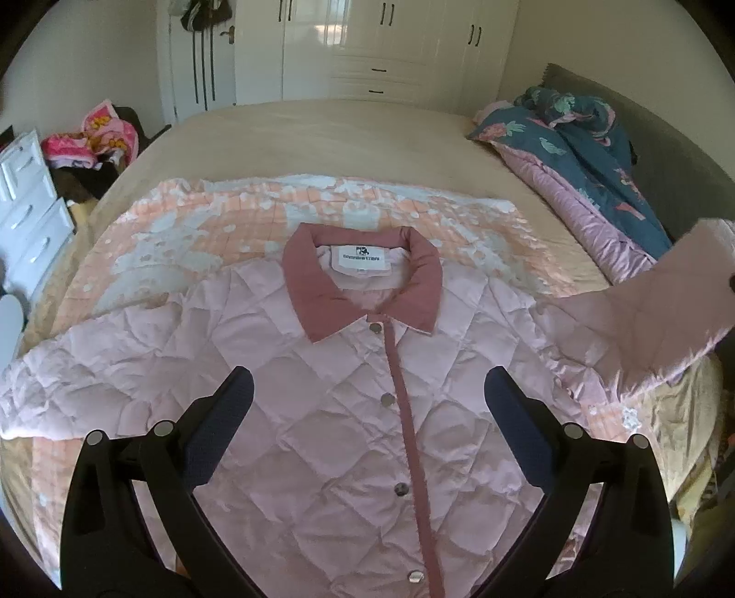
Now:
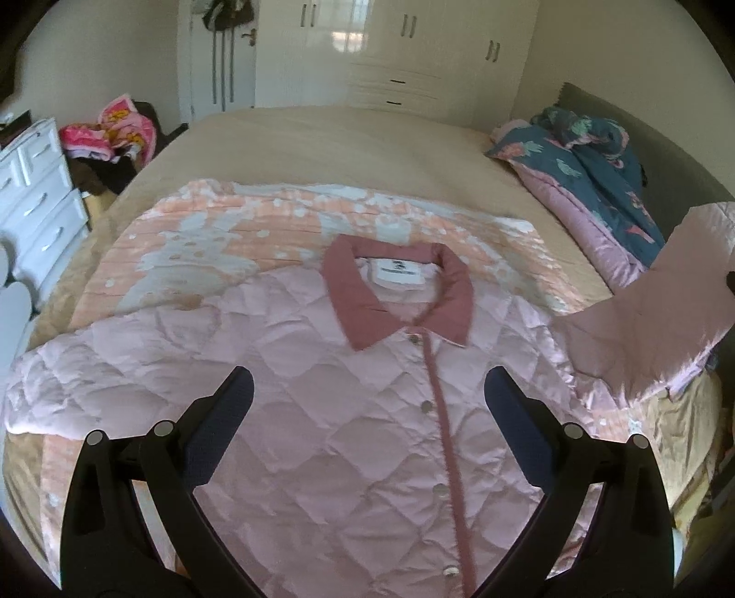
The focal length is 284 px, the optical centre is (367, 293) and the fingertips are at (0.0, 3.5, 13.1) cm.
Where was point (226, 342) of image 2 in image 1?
[186, 339]
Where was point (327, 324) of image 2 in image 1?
[284, 315]
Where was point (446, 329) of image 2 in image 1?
[411, 316]
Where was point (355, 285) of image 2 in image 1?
[314, 275]
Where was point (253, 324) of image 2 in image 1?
[212, 319]
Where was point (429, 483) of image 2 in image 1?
[388, 482]
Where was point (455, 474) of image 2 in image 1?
[419, 473]
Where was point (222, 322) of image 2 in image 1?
[183, 318]
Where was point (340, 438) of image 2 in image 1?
[295, 434]
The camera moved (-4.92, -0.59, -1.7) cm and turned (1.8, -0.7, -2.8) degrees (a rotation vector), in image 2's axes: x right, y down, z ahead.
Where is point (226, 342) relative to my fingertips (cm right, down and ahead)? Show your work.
Match in image 1: (186, 339)
Lens distortion: too large to triangulate
Depth ≈ 30.7 cm
Right of the camera ≈ -16.9 cm
Down from the camera ≈ 6.0 cm
Offset = (right, down, depth) - fingertips = (-16.9, 6.0, 30.7) - (0.0, 3.5, 13.1) = (-16.9, 2.5, 17.6) cm
Would closing now pinch that exact spot? no
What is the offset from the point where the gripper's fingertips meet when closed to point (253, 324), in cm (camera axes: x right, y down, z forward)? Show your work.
Match in image 1: (212, 319)
Lens distortion: too large to triangulate
Depth ≈ 33.2 cm
Right of the camera ≈ -14.2 cm
Down from the camera ≈ 4.0 cm
Offset = (right, down, depth) - fingertips = (-14.2, 4.0, 33.2) - (0.0, 3.5, 13.1) = (-14.2, 0.5, 20.1) cm
Would closing now pinch that exact spot? no
